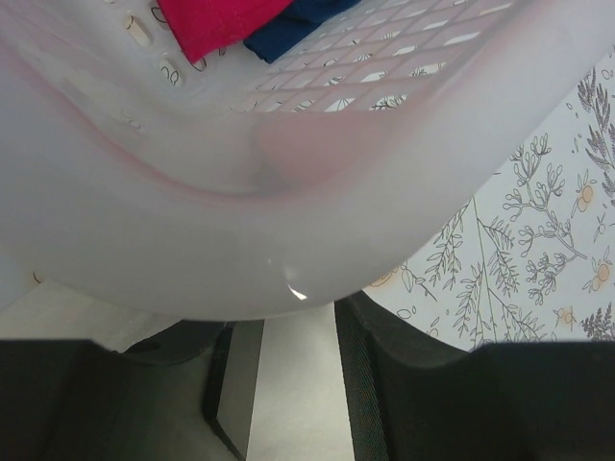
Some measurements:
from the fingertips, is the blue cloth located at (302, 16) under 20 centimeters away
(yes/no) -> Yes
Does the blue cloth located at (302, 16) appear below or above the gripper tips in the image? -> Above
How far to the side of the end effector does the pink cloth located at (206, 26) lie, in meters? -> left by 0.029
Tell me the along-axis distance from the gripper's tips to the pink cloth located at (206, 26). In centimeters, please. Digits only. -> 4.5
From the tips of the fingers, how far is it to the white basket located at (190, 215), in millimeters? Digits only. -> 113
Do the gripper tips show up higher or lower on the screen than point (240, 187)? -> Lower
